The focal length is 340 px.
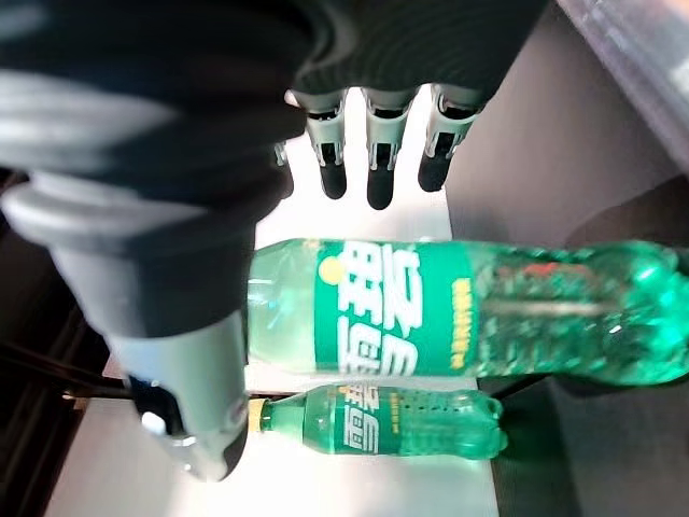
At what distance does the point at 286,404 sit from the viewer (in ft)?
0.99

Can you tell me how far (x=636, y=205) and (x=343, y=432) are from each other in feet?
0.79

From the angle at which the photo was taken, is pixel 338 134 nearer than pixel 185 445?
No

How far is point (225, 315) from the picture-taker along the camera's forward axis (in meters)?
0.07

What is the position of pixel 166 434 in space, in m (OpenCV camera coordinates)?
(-0.038, 0.037, 0.079)

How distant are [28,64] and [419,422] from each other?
29.8 cm

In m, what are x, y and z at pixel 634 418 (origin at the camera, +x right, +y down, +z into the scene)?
(0.153, 0.072, 0.169)

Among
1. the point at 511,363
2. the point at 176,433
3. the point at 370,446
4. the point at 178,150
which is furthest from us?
the point at 370,446

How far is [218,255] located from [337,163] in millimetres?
125

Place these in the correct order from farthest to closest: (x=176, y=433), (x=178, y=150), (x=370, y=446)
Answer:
(x=370, y=446)
(x=176, y=433)
(x=178, y=150)

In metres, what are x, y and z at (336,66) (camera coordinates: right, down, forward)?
(0.002, -0.044, 0.072)

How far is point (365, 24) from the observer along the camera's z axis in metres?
0.06

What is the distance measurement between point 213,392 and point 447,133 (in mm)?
123

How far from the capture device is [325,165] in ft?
0.56

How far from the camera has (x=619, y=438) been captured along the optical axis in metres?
0.18

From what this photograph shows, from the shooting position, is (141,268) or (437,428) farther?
(437,428)

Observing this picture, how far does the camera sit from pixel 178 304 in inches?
2.48

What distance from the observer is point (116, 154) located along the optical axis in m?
0.04

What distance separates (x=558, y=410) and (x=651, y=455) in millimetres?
65

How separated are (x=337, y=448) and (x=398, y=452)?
0.164ft

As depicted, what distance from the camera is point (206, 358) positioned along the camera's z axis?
7.2 cm

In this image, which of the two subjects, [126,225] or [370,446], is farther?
[370,446]

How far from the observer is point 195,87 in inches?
1.74
